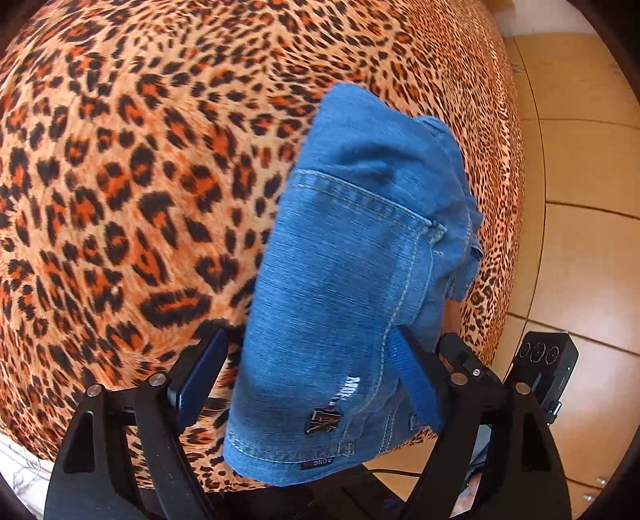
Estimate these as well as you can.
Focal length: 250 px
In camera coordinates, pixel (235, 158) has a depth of 10.6 cm.
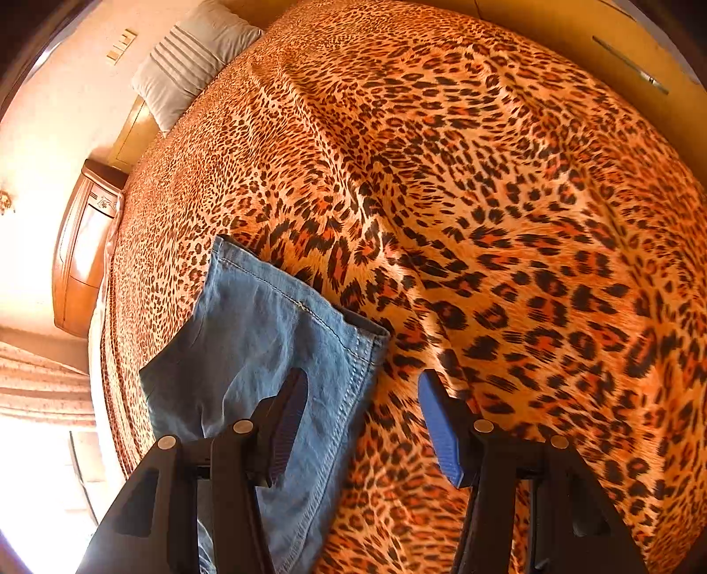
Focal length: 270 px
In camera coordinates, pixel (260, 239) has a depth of 24.7 cm.
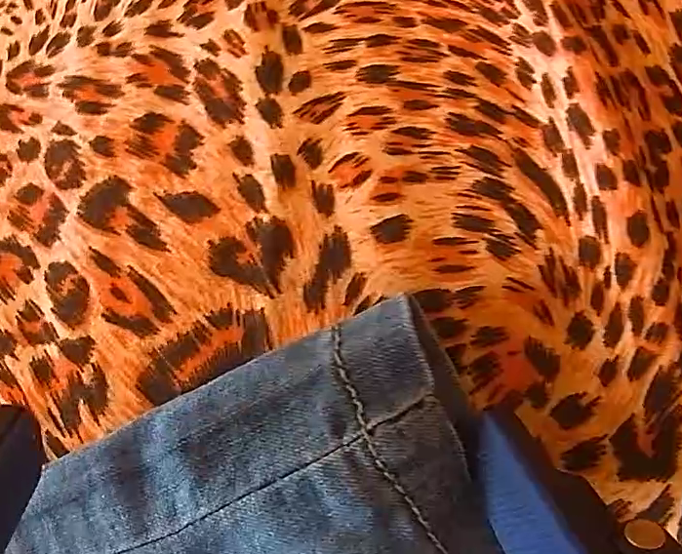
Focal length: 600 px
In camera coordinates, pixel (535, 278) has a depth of 14.2 cm.
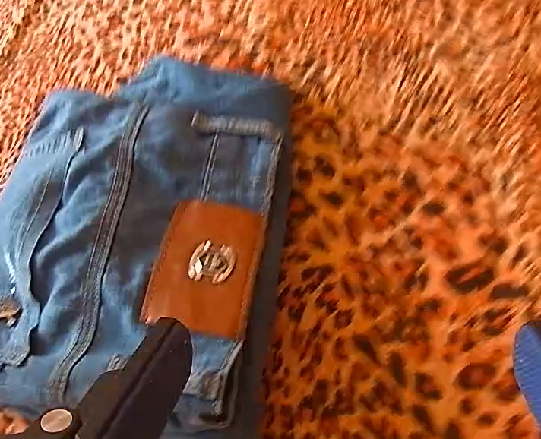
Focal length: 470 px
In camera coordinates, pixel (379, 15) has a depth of 38.4 cm.
